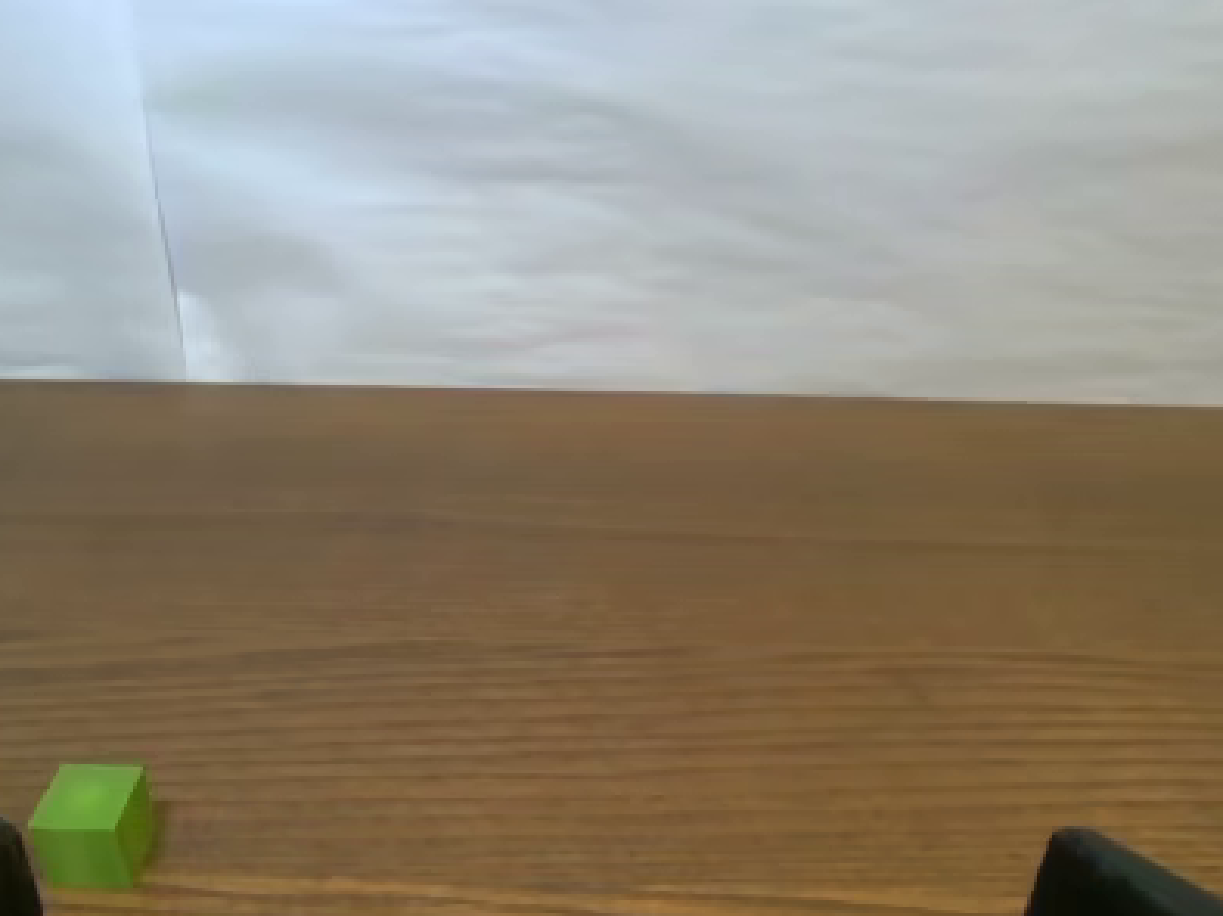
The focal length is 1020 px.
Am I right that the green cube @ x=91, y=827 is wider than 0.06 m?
no
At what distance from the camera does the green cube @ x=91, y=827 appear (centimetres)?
about 30.2 cm
